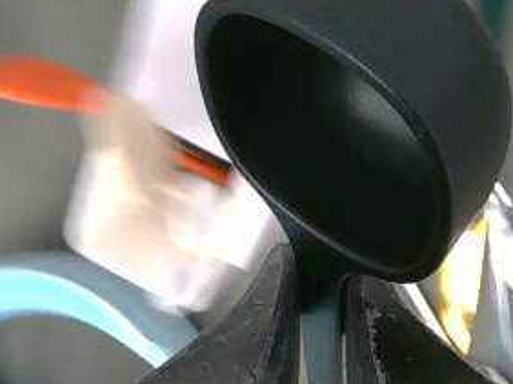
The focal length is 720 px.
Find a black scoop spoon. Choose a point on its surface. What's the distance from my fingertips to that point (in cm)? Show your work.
Where the fingertips would meet: pixel (327, 261), depth ≈ 14.9 cm
Black scoop spoon: pixel (339, 40), depth ≈ 9.0 cm
Ahead = object depth - fingertip depth = 9.0 - 14.9 = -5.9 cm
Right of the fingertips ≈ 0.3 cm
Down from the fingertips ≈ -3.6 cm
Straight-line distance = √(ahead² + right² + down²) = √((-5.9)² + 0.3² + (-3.6)²) = 6.9 cm
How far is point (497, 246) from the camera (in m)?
0.32
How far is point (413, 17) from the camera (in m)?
0.10
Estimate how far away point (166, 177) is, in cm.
22.6
